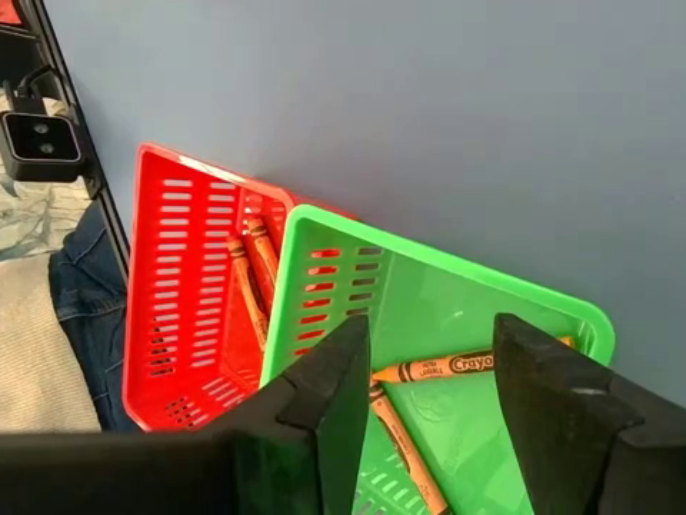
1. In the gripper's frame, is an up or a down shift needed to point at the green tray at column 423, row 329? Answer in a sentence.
It's down in the gripper's frame.
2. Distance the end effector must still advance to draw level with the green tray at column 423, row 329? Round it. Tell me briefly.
Around 9 cm forward.
